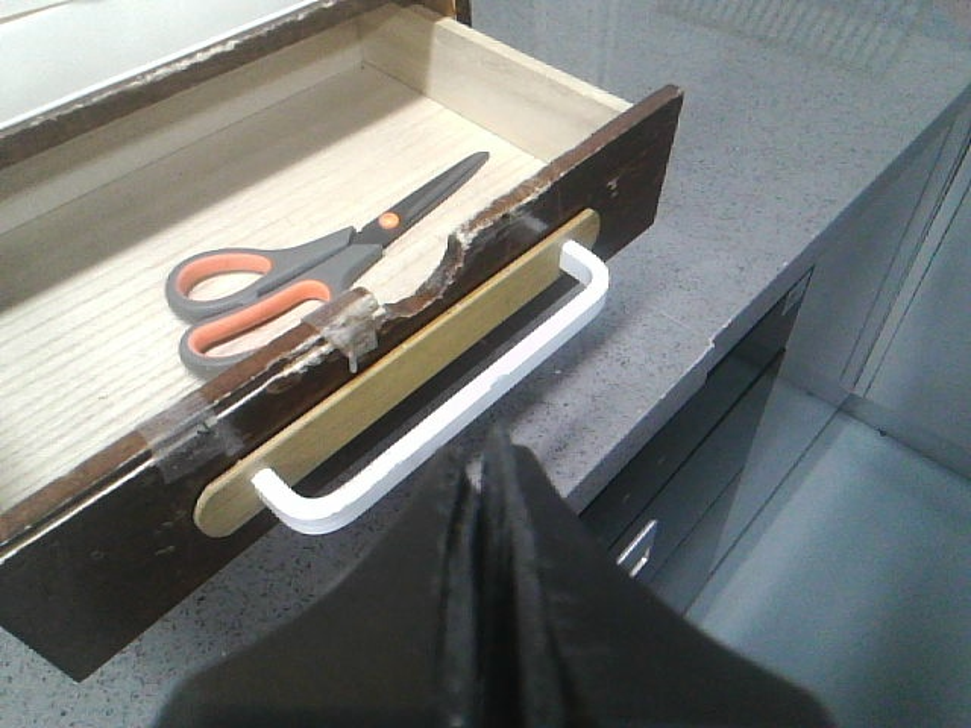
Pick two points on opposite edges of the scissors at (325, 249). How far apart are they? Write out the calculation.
Actual size ≈ 16.8 cm
Edges: (191, 321), (481, 166)
Size in the image = sqrt((481 - 191)^2 + (321 - 166)^2) = 329 px
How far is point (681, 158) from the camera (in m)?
0.604
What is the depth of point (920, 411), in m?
1.262
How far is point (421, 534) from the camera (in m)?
0.085
